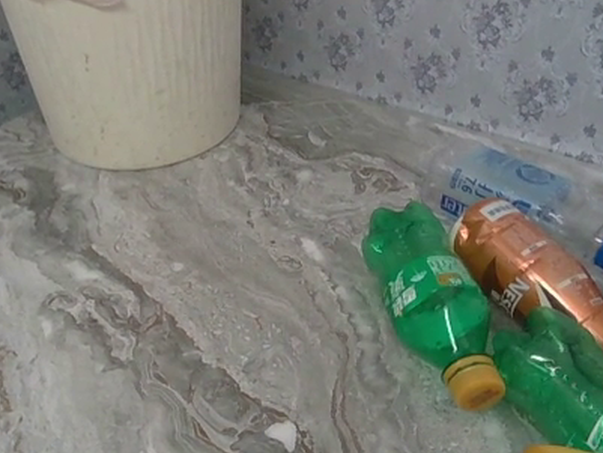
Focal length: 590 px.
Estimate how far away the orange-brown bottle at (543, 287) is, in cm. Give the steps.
Real size ≈ 5.5 cm
Opposite edges: (516, 318), (572, 255)
Size in the image = √((572 − 516)² + (318 − 255)²) = 84 px
Distance = focal length × real size ÷ size in the image = 590 × 5.5 ÷ 84 = 38.6 cm
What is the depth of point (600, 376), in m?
0.312
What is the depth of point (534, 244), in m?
0.392
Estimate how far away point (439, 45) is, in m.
0.632
